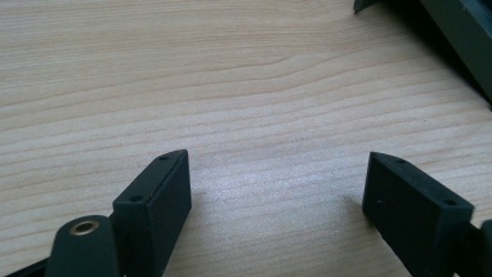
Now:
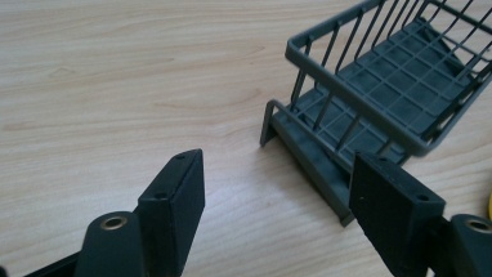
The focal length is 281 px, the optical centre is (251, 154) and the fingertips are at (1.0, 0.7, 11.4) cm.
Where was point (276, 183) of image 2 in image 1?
[380, 54]
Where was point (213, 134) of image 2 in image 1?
[285, 0]
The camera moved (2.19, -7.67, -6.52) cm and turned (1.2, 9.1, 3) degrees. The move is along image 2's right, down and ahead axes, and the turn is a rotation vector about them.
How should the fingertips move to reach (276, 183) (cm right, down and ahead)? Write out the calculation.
In image 1: (380, 54)
Lens distortion: small
With the camera's turn undone = (380, 54) rotated by (-1.2, -9.1, -3) degrees = (324, 61)
Disparity in y = 61 - 183 = -122 px
Pixels from centre = 61 - 154 = -93 px
Depth = (focal length × move down - pixels from centre × move ahead) / disparity = (281 × (-7.67) - (-93) × (-6.52)) / (-122) = (-2155.27 - 606.36) / (-122) = -2761.63 / (-122) = 22.6 cm
Right of the camera = (x - centre x) × depth / focal length = (276 - 251) × 22.6 / 281 = 2.0 cm
Down from the camera = (y - centre y) × depth / focal length = (183 - 154) × 22.6 / 281 = 2.3 cm
Offset = (right, down, depth) - fingertips = (2.0, 2.3, 22.6) - (1.0, 0.7, 11.4) = (1.0, 1.6, 11.2) cm
Would closing now pinch that exact spot? no
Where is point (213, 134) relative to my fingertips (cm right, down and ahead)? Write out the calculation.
In image 1: (285, 0)
Lens distortion: small
With the camera's turn undone = (285, 0) rotated by (-1.2, -9.1, -3) degrees = (232, 8)
Disparity in y = 8 - 134 = -126 px
Pixels from centre = 8 - 154 = -146 px
Depth = (focal length × move down - pixels from centre × move ahead) / disparity = (281 × (-7.67) - (-146) × (-6.52)) / (-126) = (-2155.27 - 951.92) / (-126) = -3107.19 / (-126) = 24.7 cm
Right of the camera = (x - centre x) × depth / focal length = (213 - 251) × 24.7 / 281 = -3.3 cm
Down from the camera = (y - centre y) × depth / focal length = (134 - 154) × 24.7 / 281 = -1.8 cm
Offset = (right, down, depth) - fingertips = (-3.3, -1.8, 24.7) - (1.0, 0.7, 11.4) = (-4.3, -2.5, 13.3) cm
Would closing now pinch that exact spot? no
